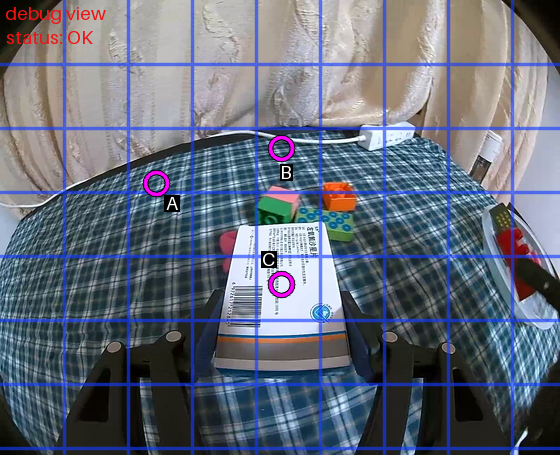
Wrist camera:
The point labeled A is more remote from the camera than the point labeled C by 17.8 cm.
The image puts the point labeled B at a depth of 35.3 cm.
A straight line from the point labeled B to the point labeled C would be 29.9 cm long.
